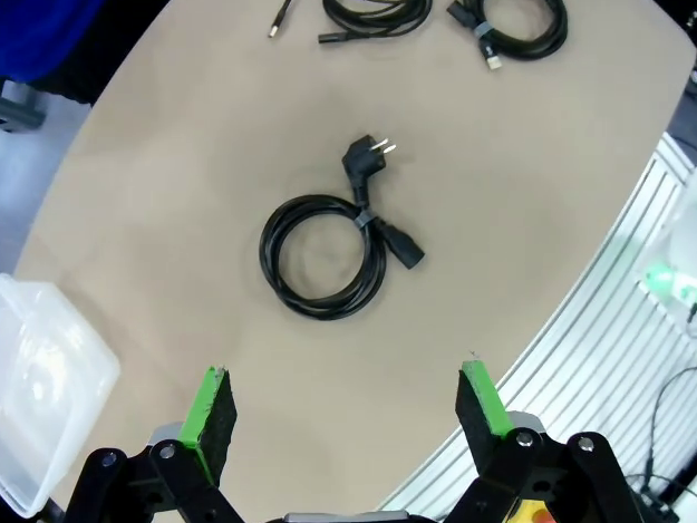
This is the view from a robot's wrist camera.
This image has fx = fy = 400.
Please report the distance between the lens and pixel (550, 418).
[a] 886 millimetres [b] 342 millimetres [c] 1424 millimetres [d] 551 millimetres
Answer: d
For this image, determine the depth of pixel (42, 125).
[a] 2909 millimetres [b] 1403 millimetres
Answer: b
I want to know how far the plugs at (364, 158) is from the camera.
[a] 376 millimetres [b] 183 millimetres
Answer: a
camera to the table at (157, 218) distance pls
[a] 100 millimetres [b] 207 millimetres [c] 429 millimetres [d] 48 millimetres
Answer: c
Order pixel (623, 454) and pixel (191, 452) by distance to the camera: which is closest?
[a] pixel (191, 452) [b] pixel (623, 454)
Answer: a
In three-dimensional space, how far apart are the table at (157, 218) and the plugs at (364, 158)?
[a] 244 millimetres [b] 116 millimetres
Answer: a
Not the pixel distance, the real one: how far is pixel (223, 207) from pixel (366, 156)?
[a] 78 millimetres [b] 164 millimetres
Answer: b
